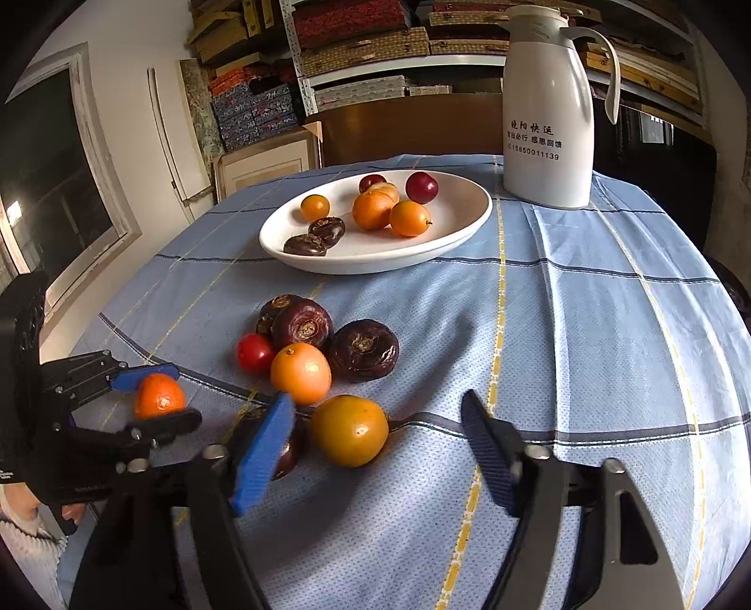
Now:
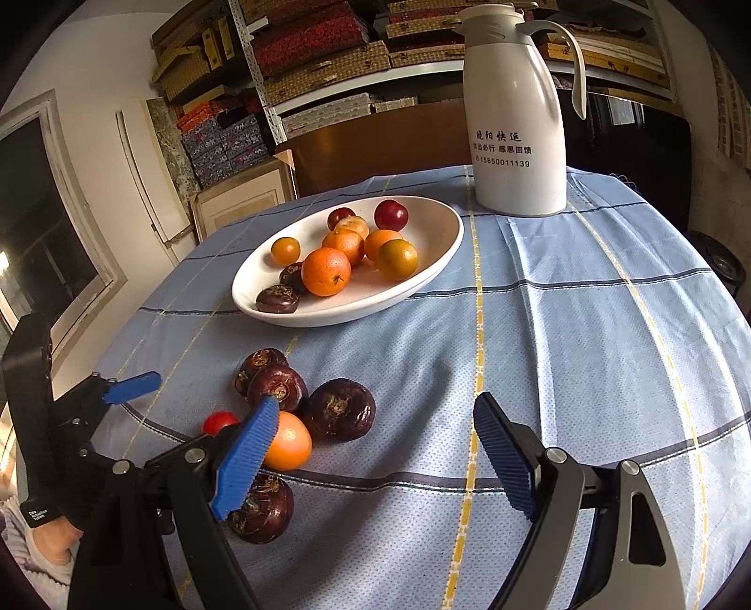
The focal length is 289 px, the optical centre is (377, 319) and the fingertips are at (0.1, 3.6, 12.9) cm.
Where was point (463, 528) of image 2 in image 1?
[478, 476]
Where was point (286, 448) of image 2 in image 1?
[306, 381]
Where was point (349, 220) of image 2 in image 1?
[382, 185]
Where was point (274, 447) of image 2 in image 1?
[294, 379]
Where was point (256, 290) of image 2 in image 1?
[284, 237]
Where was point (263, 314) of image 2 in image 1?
[292, 256]
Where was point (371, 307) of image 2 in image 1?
[399, 259]
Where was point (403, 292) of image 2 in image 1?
[432, 249]
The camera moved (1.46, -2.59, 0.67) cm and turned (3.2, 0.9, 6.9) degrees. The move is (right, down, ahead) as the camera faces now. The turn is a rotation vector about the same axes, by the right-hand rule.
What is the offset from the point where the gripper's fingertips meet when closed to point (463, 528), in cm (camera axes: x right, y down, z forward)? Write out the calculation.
In image 1: (478, 476)
Lens distortion: too large to triangulate
Estimated depth ≈ 11.0 cm
Right of the camera ≈ 4.2 cm
Down from the camera ≈ 10.2 cm
Offset = (right, down, depth) − fingertips = (4.2, 10.2, 11.0) − (0.1, 3.6, 12.9) = (4.1, 6.6, -1.9) cm
Between the fingers? no
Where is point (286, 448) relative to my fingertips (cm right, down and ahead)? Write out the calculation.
In image 1: (306, 381)
Lens distortion: too large to triangulate
Estimated depth ≈ 14.1 cm
Right of the camera ≈ -5.0 cm
Down from the camera ≈ 7.0 cm
Offset = (right, down, depth) − fingertips = (-5.0, 7.0, 14.1) − (0.1, 3.6, 12.9) = (-5.1, 3.4, 1.2) cm
Between the fingers? no
